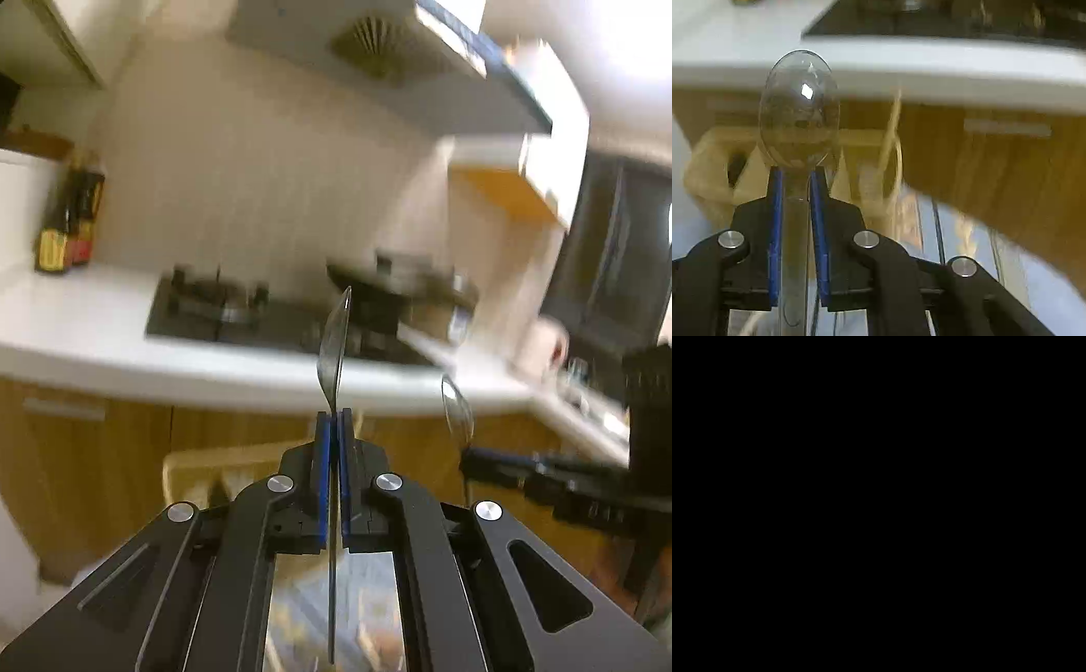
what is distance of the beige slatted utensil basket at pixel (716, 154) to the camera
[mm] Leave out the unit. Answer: 282
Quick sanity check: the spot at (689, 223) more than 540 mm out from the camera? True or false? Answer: false
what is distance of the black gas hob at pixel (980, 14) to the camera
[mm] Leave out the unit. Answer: 467
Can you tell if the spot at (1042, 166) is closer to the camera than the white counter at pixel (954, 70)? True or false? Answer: false
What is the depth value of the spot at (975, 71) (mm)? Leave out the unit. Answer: 395
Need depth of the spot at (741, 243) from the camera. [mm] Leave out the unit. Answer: 76
